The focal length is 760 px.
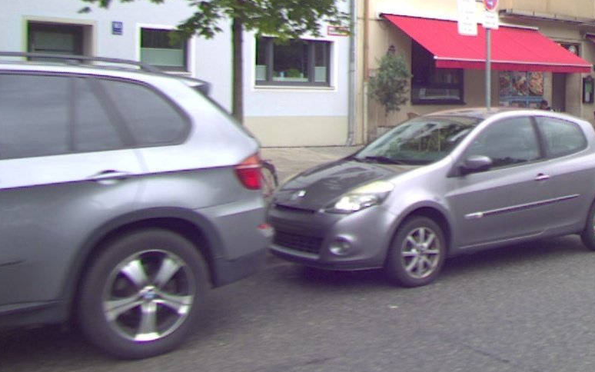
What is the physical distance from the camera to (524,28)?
2127cm

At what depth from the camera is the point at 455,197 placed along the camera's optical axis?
21.6ft

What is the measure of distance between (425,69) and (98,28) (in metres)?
8.59

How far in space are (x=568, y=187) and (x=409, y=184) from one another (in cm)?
195

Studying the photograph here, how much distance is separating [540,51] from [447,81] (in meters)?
2.63

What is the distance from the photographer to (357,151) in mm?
7817

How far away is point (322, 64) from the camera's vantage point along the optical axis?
19.6 metres

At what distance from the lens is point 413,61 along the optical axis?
64.7ft

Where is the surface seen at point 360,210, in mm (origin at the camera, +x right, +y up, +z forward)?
(524, -193, 6221)

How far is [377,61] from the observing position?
18959mm

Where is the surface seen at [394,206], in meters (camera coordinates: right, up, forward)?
(0.80, -0.16, 6.27)

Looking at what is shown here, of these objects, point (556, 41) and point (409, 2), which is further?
point (556, 41)

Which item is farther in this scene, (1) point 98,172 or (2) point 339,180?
(2) point 339,180

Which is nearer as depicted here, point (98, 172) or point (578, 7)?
point (98, 172)

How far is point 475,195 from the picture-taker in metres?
6.67

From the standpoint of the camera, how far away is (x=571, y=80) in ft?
78.1

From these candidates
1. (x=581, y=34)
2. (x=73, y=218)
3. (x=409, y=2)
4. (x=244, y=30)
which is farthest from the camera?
(x=581, y=34)

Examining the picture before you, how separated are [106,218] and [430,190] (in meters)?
2.75

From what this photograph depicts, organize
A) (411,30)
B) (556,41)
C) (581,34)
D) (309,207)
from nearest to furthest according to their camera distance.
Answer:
(309,207)
(411,30)
(556,41)
(581,34)

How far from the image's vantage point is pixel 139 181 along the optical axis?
4.83 metres

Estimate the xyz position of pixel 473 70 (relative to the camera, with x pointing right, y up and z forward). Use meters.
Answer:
(4.97, 3.10, 20.89)

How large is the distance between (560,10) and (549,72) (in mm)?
2010

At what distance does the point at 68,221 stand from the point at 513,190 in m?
3.95
